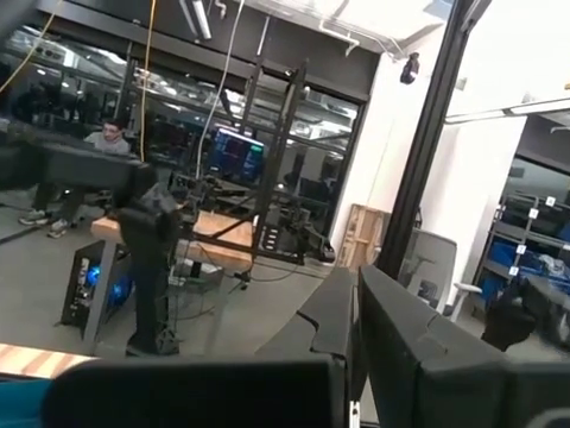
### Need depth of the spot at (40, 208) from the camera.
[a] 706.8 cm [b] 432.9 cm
[b]

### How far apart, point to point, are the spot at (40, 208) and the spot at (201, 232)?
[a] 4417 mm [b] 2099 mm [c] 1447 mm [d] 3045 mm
[d]

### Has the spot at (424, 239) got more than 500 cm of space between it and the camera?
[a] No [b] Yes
[a]

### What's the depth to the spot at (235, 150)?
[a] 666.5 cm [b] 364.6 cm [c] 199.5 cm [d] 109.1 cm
[b]

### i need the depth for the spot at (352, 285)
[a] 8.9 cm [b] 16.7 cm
[a]

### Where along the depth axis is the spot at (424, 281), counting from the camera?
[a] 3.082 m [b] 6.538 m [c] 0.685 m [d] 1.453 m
[a]

